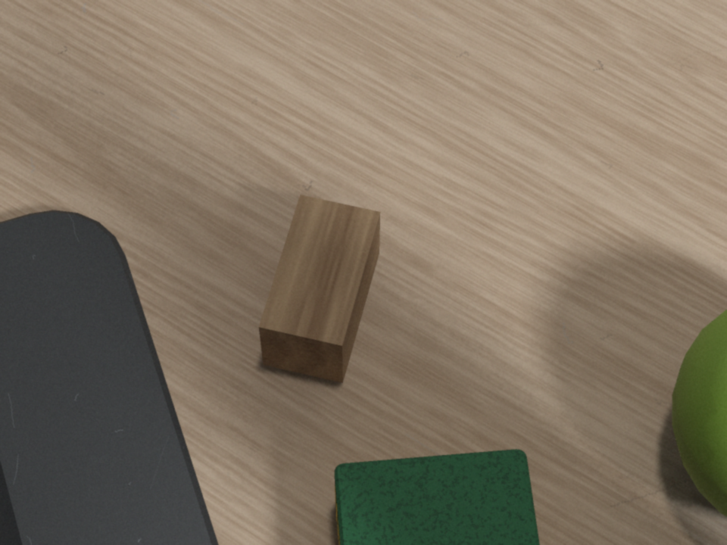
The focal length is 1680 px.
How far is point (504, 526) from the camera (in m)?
0.477
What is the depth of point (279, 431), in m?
0.521
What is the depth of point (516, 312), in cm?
54.2
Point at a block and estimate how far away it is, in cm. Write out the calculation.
Location: (320, 288)
Edge pixels: (296, 372), (343, 203)
Span in pixels = √((343 - 296)² + (372 - 203)²) = 175 px
Physical span ≈ 5.5 cm
Depth = focal length · physical span / span in pixels = 1680 · 5.5 / 175 = 52.8 cm
